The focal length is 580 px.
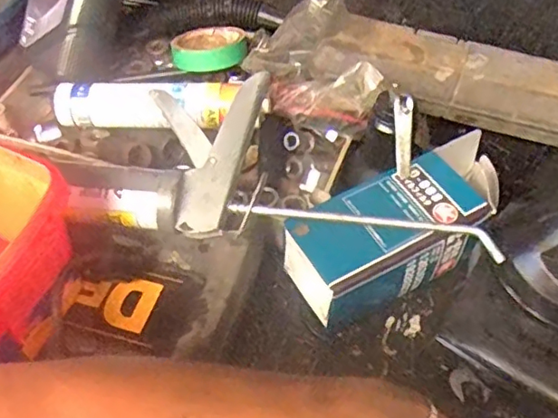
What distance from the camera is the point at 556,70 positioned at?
600 mm

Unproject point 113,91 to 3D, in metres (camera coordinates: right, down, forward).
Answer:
(-0.173, -0.122, 0.598)

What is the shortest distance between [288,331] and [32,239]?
262mm

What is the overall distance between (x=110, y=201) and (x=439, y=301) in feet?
1.031

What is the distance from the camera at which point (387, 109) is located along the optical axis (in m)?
0.545

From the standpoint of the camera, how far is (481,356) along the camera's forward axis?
458mm

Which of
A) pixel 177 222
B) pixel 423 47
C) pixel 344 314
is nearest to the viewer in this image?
pixel 177 222

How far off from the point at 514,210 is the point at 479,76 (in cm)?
14.3

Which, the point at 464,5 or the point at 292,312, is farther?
the point at 464,5

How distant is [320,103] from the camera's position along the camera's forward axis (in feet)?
1.910

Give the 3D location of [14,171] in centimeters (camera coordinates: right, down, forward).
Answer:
(-19.8, -2.8, 42.5)

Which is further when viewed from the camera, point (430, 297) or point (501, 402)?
point (430, 297)

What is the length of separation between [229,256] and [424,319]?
19.6 cm

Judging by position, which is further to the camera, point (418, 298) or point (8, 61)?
point (8, 61)

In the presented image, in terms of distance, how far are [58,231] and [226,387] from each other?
0.182 meters

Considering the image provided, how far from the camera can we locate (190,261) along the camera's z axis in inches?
19.07

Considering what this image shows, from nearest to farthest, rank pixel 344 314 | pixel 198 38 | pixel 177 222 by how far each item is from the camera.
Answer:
pixel 177 222, pixel 344 314, pixel 198 38

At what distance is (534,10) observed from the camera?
608 millimetres

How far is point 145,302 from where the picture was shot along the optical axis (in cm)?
46.3

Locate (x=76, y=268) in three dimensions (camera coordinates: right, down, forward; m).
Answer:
(-0.157, 0.046, 0.444)

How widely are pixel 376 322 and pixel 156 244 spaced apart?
217 millimetres

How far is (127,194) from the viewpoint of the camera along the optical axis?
1.527 feet

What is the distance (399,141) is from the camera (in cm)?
51.9
